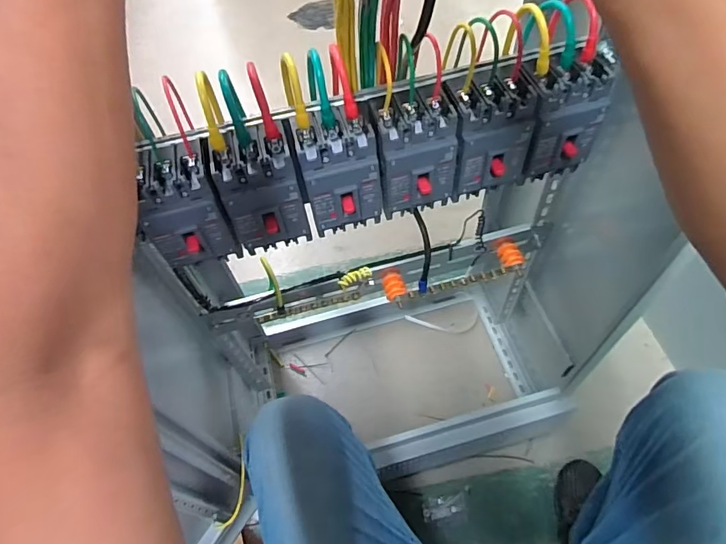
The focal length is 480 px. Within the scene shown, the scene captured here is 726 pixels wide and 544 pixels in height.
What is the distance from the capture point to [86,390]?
19.5 cm

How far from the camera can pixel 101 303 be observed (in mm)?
206

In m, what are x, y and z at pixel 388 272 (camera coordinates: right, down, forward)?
(0.042, 0.001, 0.760)

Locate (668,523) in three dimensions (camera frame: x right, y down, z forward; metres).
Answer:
(0.336, 0.276, 0.527)

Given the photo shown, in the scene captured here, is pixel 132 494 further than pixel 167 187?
No

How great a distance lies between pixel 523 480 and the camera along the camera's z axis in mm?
968

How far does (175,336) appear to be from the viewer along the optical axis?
67.1cm

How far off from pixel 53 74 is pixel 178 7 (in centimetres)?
202.6

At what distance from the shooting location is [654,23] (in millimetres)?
219

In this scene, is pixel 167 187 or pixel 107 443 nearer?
pixel 107 443

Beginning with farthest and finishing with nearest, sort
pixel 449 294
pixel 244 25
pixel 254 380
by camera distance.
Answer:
pixel 244 25 → pixel 449 294 → pixel 254 380

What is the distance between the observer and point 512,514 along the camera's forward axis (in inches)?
36.84

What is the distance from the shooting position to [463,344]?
1122 mm

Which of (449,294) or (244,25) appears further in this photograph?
(244,25)

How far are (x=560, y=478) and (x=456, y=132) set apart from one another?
80.6cm

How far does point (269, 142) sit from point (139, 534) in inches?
14.09

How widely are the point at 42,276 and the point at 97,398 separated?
55 millimetres

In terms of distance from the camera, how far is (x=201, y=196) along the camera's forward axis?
451 mm

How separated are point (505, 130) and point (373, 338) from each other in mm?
741

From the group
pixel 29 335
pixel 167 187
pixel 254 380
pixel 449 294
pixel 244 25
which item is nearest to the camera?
pixel 29 335

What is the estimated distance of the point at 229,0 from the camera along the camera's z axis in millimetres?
1941

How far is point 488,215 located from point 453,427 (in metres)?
0.423

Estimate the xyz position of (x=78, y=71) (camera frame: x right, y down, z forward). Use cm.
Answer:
(-11.6, -8.2, 19.2)
